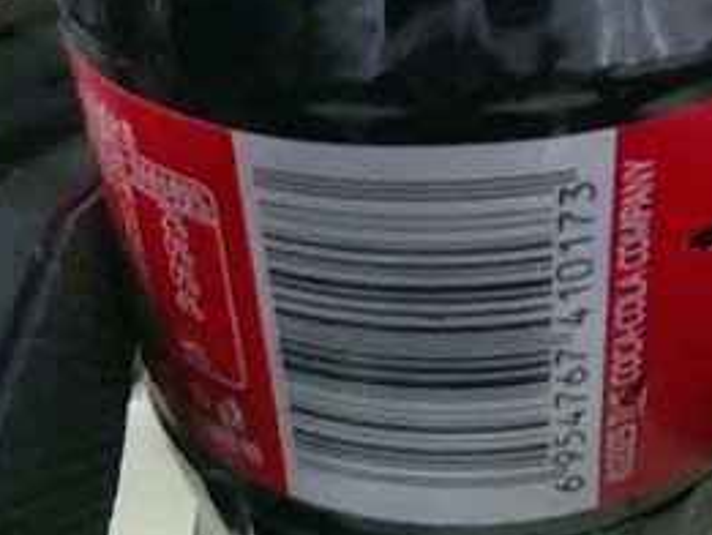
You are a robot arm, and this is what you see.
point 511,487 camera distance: 7.2 cm
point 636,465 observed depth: 7.3 cm
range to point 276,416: 7.2 cm
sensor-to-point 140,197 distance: 6.9 cm
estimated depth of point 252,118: 6.0 cm
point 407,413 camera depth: 6.9 cm
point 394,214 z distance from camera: 6.0 cm
